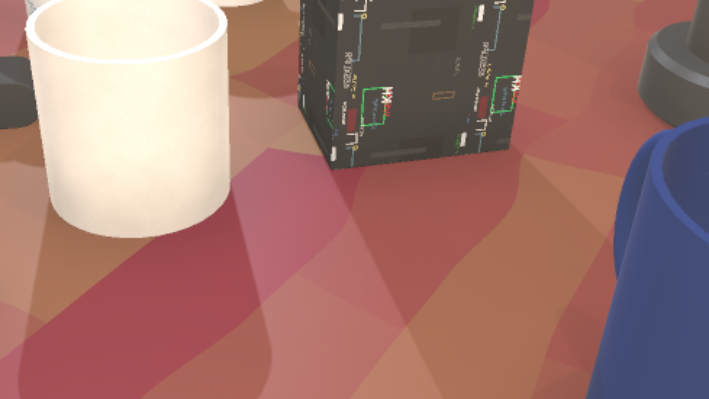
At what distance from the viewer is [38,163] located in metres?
0.418

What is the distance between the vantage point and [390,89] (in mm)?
410

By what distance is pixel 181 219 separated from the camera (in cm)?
38.0

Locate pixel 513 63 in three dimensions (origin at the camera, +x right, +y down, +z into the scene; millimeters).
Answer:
(76, -65, 423)

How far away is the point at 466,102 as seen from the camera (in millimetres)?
427

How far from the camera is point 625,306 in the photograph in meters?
0.244

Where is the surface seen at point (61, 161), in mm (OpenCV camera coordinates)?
(-118, -15, 364)

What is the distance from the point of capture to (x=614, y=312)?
0.255 metres

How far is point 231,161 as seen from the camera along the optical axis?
0.429 metres

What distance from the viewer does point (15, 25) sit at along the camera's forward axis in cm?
54.1

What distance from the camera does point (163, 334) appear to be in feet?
1.081
